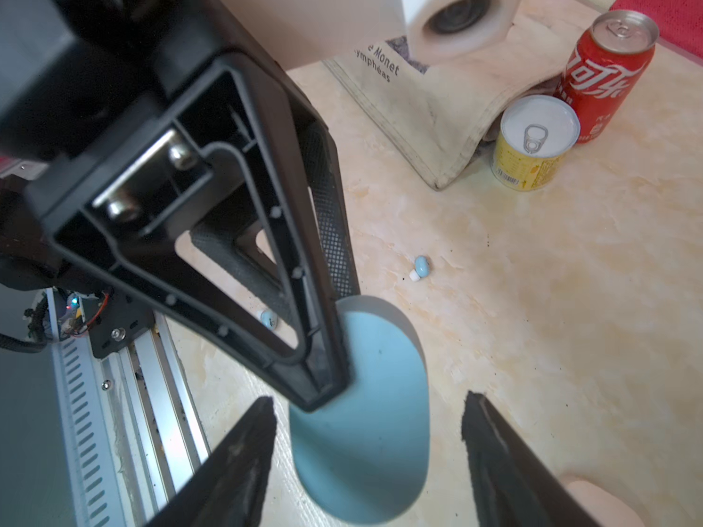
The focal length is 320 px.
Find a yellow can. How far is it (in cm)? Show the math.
Location: (541, 125)
Opposite edges: (501, 121), (561, 160)
Size in the image = √((561 - 501)² + (160 - 121)²) = 72 px
Real size ≈ 6.9 cm
Depth = focal length · real size / size in the image = 320 · 6.9 / 72 = 30.7 cm
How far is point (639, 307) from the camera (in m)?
0.304
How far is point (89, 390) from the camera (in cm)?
34.5
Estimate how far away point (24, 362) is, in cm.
37.0
